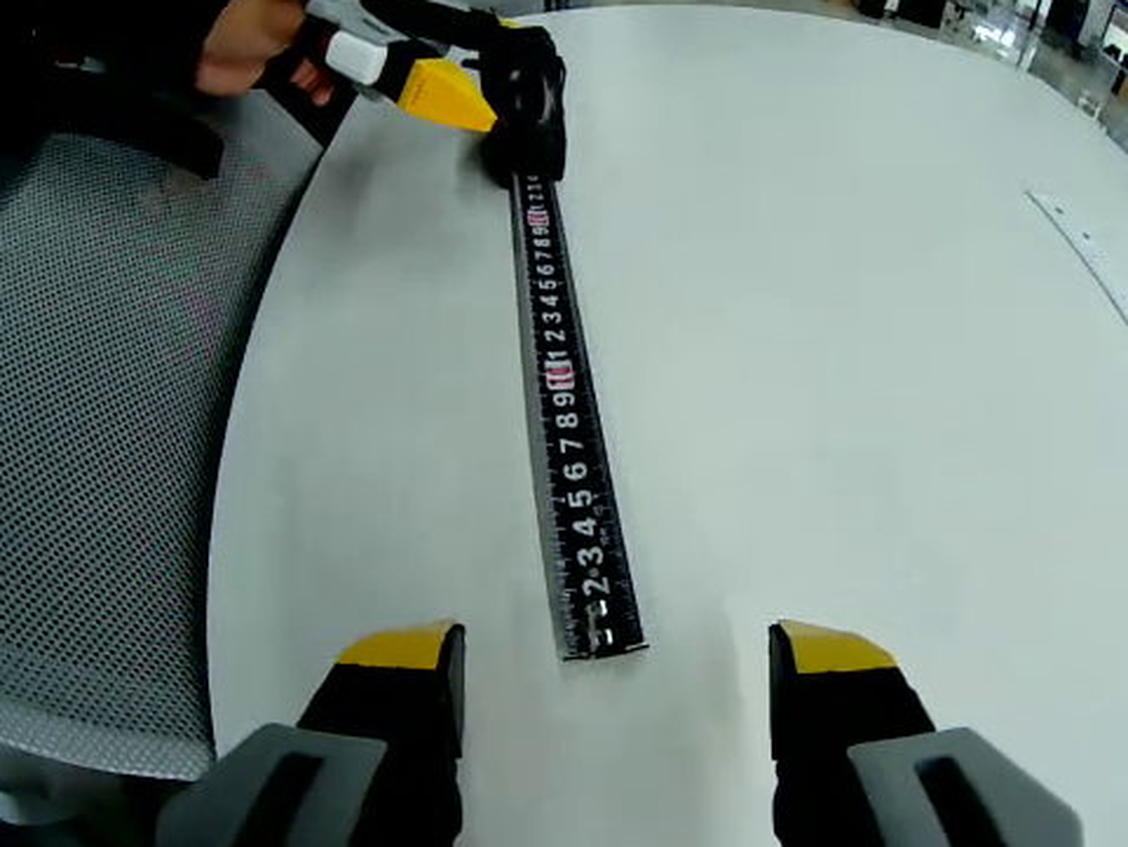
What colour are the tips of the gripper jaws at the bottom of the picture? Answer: Yellow and black
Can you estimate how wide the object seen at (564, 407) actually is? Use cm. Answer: Roughly 2.6 cm.
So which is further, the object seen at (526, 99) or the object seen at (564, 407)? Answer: The object seen at (526, 99).
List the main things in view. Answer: Tape measure, table, mesh chair, grippers, a hand, flat white strip
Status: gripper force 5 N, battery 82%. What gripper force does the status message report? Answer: The reported gripper force is 5 N.
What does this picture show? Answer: A tape measure is stretched out across a pale table, with another gripper at its far end and the jaws of the camera's own gripper in the foreground.
